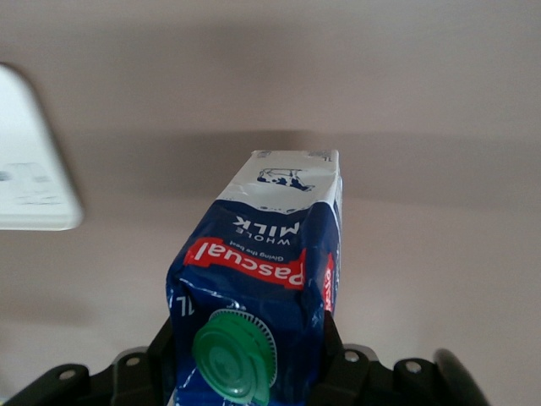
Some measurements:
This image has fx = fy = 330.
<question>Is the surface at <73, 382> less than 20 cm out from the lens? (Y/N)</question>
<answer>Y</answer>
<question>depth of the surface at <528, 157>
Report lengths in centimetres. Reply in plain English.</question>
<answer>The range from the camera to the surface at <528, 157> is 34 cm.</answer>
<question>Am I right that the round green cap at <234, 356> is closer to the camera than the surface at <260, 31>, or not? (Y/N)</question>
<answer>Y</answer>
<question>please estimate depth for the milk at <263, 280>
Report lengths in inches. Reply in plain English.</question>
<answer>In camera coordinates, the milk at <263, 280> has a depth of 5 in.</answer>
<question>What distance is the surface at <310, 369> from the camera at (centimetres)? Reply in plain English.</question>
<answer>The surface at <310, 369> lies at roughly 12 cm from the camera.</answer>
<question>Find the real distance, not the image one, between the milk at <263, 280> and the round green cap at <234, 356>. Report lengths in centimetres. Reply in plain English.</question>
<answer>distance from the milk at <263, 280> to the round green cap at <234, 356> is roughly 3 cm</answer>
